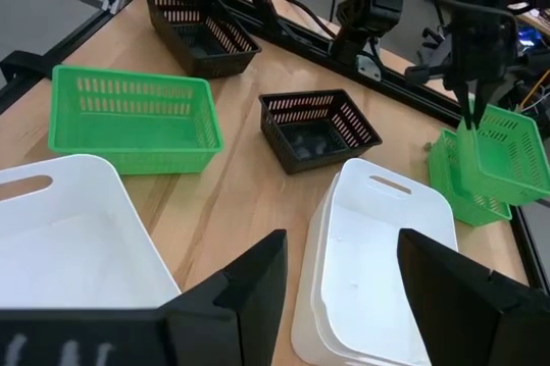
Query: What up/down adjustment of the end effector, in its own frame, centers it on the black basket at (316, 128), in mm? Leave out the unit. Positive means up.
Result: -41
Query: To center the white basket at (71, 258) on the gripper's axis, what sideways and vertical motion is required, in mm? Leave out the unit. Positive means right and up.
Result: -218, -104
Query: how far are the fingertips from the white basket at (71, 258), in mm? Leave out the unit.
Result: 284
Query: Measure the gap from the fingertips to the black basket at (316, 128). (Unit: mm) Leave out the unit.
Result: 414
